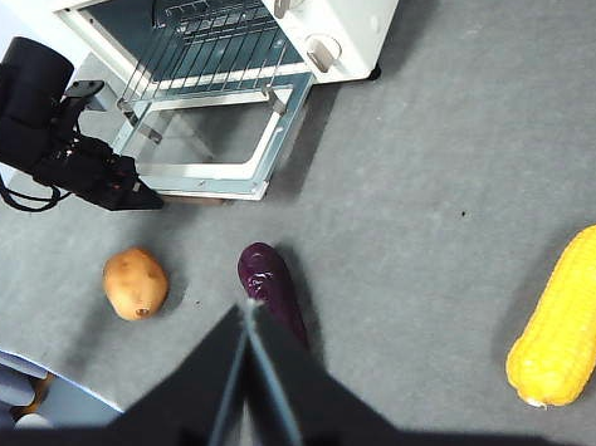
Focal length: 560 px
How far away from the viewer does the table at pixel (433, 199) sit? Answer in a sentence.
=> The distance between the lens and the table is 49.9 centimetres.
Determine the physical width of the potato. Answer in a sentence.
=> The real width of the potato is roughly 6.5 centimetres.
